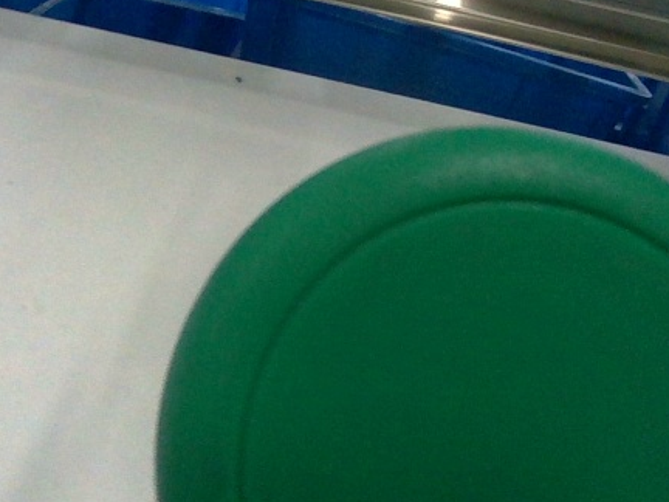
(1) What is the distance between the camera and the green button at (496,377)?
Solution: Depth: 0.065m.
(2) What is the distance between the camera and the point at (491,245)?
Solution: Depth: 0.065m.
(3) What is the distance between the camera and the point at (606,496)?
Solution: Depth: 0.065m.
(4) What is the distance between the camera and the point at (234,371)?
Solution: Depth: 0.064m.
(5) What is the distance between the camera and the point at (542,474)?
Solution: Depth: 0.065m.
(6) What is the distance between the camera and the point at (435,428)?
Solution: Depth: 0.065m.
